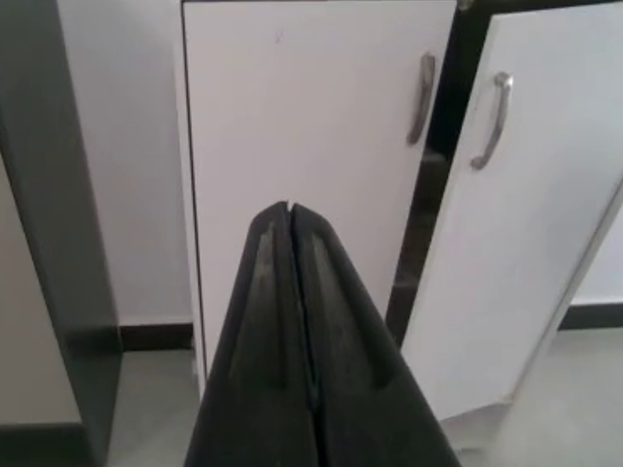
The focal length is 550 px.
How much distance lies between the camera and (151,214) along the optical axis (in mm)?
933

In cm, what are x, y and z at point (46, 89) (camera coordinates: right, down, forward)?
(-32.8, -17.8, 64.8)

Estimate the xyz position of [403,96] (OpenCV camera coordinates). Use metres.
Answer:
(0.096, -0.145, 0.602)

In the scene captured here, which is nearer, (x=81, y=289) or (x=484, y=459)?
(x=81, y=289)

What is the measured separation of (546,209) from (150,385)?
78.8 cm

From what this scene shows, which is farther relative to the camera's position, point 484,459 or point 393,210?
point 484,459

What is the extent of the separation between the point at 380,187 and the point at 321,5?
9.19 inches

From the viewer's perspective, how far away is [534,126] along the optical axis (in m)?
0.676

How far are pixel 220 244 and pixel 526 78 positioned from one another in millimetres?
394

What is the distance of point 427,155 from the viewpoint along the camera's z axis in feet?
2.154

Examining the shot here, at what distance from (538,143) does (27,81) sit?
1.962ft

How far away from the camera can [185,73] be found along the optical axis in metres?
0.531

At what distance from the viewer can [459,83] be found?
60.6cm

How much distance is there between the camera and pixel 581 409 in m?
1.173

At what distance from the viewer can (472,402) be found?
1046 millimetres

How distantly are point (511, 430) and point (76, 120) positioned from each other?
3.204 feet

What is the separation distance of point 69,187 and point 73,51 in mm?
188

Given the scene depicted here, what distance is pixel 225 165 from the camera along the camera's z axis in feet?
2.003

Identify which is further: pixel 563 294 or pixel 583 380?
pixel 583 380

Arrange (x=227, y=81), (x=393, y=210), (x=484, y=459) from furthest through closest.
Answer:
(x=484, y=459) → (x=393, y=210) → (x=227, y=81)

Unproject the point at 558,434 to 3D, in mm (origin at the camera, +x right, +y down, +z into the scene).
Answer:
(479, 394, 1127)

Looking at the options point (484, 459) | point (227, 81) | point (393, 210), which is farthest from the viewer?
point (484, 459)

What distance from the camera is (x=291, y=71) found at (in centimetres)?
55.6
